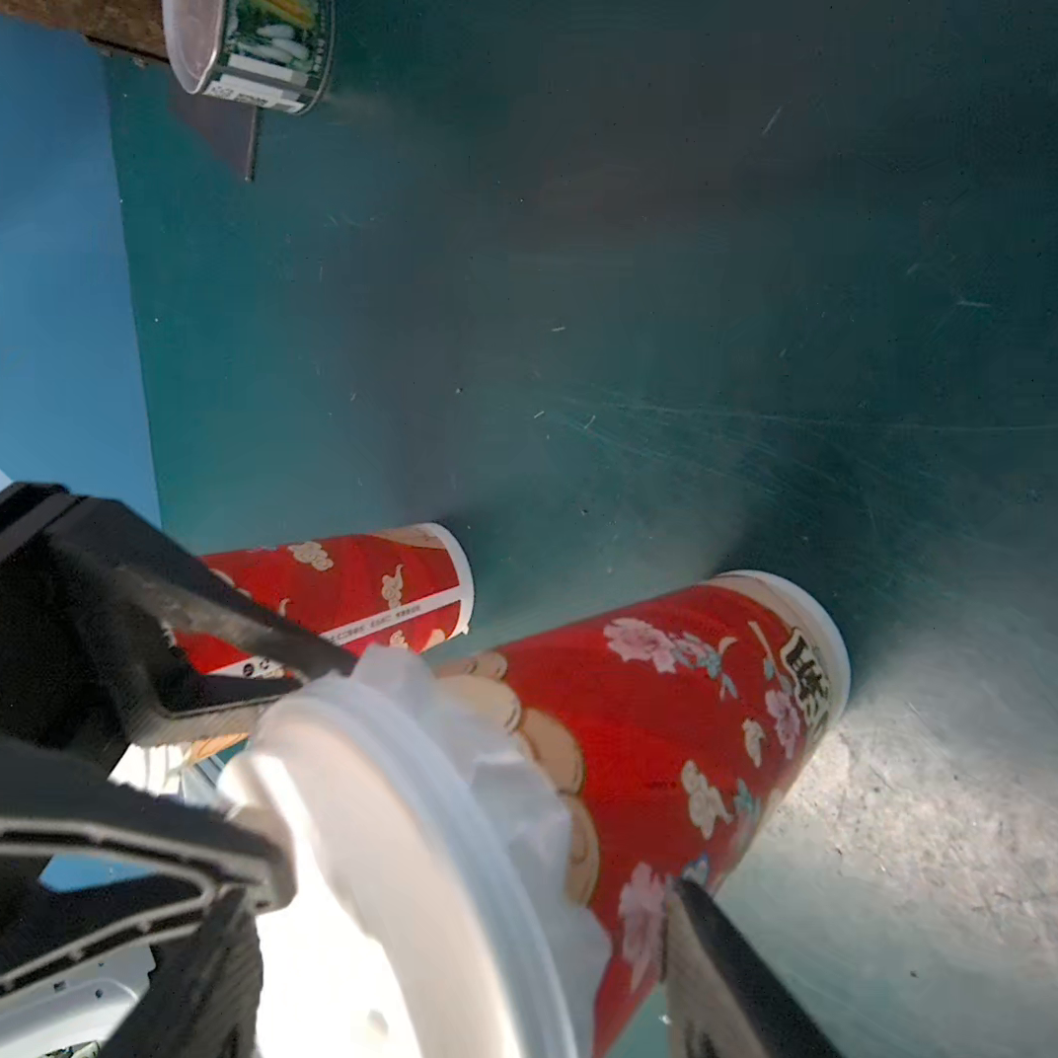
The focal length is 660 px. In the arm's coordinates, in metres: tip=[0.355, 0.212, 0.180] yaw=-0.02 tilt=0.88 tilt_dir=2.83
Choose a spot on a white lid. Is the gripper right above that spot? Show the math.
White lid: at (415, 1038)
Where the gripper would land: (520, 887)
Gap right in the picture ≈ -0.002 m
Gap up in the picture ≈ -0.015 m
Picture right, in the arm's axes = (cos(yaw), sin(yaw)) = (cos(-0.02), sin(-0.02)) = (1.000, -0.020)
Picture up, in the arm's axes = (-sin(yaw), cos(yaw)) = (0.020, 1.000)
Move = gap right · picture right + gap up · picture up = -0.002 · (1.000, -0.020) + (-0.015) · (0.020, 1.000) = (-0.002, -0.015) m
New position = tip + move = (0.355, 0.212) + (-0.002, -0.015) = (0.353, 0.197) m
Length of the move = √((-0.002)² + (-0.015)²) = 0.015 m
Lined up (within 0.02 m)? 0.015 < 0.02, so yes
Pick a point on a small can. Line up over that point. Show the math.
Small can: at (251, 51)
Where the gripper would land: (520, 887)
Gap right in the picture ≈ -0.293 m
Gap up in the picture ≈ 0.222 m
Picture right, in the arm's axes = (cos(yaw), sin(yaw)) = (cos(-0.02), sin(-0.02)) = (1.000, -0.020)
Picture up, in the arm's axes = (-sin(yaw), cos(yaw)) = (0.020, 1.000)
Move = gap right · picture right + gap up · picture up = -0.293 · (1.000, -0.020) + 0.222 · (0.020, 1.000) = (-0.289, 0.228) m
New position = tip + move = (0.355, 0.212) + (-0.289, 0.228) = (0.066, 0.440) m
Length of the move = √((-0.289)² + 0.228²) = 0.368 m
Lined up before moving (within 0.02 m)? 0.368 ≥ 0.02, so no
